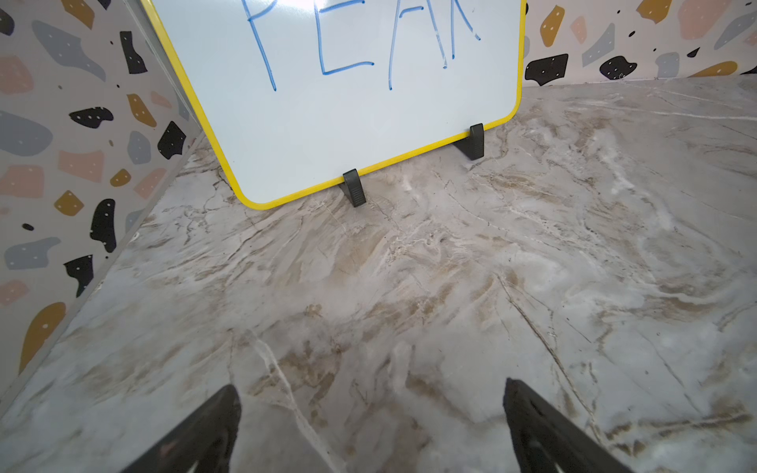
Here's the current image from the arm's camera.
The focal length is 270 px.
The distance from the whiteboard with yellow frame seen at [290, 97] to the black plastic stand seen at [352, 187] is 8.3 centimeters.
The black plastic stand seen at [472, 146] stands 2.8 centimeters high.
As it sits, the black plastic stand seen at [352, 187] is 2.7 centimeters tall.
